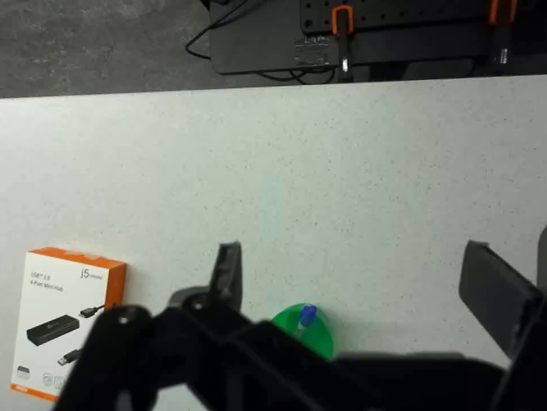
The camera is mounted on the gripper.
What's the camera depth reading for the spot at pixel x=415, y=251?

I'd say 508 mm.

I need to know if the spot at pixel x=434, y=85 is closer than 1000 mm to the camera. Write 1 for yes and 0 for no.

1

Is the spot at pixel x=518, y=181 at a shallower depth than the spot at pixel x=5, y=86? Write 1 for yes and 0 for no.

1

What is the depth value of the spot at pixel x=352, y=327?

Approximately 527 mm.

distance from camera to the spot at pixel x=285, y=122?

That's 531 mm.

